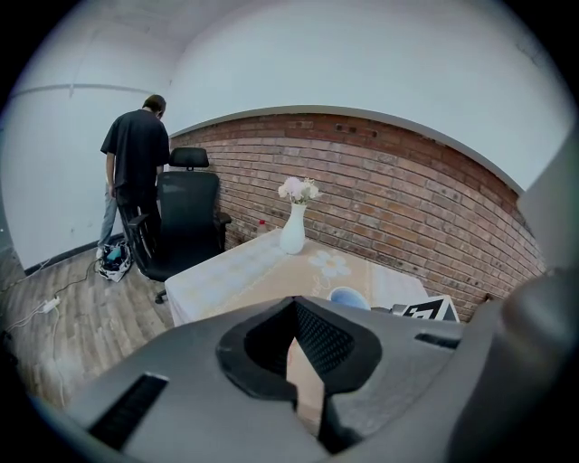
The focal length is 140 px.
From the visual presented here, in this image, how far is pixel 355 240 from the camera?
75.6cm

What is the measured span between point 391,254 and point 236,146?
1.321m

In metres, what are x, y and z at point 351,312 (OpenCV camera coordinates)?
(0.040, 0.054, 0.077)

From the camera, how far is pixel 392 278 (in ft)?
1.606

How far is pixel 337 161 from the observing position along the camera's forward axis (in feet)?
2.260

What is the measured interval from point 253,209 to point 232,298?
79.5cm

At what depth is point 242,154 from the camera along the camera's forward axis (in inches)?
37.01

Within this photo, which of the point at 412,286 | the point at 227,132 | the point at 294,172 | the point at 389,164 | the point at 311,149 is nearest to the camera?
the point at 412,286

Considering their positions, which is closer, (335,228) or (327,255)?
(327,255)

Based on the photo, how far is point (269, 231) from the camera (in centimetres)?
100.2

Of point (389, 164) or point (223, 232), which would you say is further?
point (223, 232)

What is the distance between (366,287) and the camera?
428mm

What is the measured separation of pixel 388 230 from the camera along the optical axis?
66.1 centimetres

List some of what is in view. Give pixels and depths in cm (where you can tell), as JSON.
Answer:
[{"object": "container", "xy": [346, 296], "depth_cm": 22.8}, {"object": "person", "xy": [136, 172]}]

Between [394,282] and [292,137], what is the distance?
0.944 metres

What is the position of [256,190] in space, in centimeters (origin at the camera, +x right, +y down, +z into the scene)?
(-25.0, -29.2, 96.2)

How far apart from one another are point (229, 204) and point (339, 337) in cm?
122.6

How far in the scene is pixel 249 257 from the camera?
478 mm
